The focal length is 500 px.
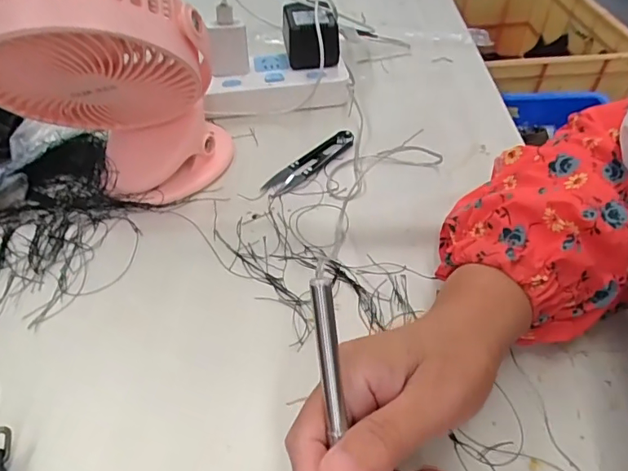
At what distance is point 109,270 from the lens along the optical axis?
0.353 meters

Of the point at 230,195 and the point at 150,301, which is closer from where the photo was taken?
the point at 150,301

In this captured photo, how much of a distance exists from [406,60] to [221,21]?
210mm

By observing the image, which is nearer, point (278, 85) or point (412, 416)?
point (412, 416)

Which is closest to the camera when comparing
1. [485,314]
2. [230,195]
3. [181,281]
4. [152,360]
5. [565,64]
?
[485,314]

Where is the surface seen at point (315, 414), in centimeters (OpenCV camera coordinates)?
(0.1, 7.6, 21.2)

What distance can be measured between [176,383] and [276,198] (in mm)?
161

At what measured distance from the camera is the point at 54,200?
394 millimetres

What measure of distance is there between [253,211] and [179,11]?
0.146 meters

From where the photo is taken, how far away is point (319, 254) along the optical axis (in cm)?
36.4

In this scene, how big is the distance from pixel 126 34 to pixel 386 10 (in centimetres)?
44.3

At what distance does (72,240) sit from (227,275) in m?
0.116

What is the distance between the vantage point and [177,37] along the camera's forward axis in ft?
0.977

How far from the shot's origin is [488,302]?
0.260 m

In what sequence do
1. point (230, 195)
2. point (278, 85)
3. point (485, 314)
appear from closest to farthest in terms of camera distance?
point (485, 314)
point (230, 195)
point (278, 85)

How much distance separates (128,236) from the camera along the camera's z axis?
14.34 inches

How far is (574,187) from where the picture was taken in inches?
12.12

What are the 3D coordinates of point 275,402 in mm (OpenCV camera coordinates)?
(-23, 100, 298)

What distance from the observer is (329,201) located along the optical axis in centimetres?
39.4

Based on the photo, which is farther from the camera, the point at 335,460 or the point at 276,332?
the point at 276,332

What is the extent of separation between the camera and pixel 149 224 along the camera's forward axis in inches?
14.67

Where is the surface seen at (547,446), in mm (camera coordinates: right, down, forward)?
(130, 118, 278)

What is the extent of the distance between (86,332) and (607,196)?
334 mm
